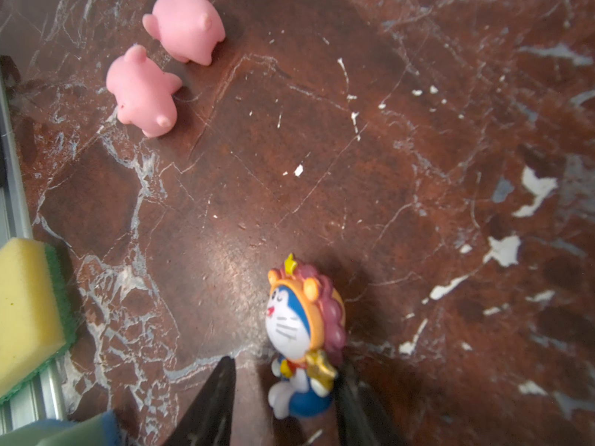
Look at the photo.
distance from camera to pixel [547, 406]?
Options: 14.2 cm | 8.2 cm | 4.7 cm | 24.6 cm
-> 8.2 cm
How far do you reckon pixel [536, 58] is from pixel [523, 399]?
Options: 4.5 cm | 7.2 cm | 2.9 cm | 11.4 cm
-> 11.4 cm
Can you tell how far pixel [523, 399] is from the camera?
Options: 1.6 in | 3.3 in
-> 3.3 in
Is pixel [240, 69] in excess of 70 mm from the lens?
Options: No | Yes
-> Yes
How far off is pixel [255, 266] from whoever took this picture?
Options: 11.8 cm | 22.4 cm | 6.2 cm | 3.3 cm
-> 11.8 cm
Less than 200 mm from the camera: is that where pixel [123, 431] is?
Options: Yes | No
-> Yes
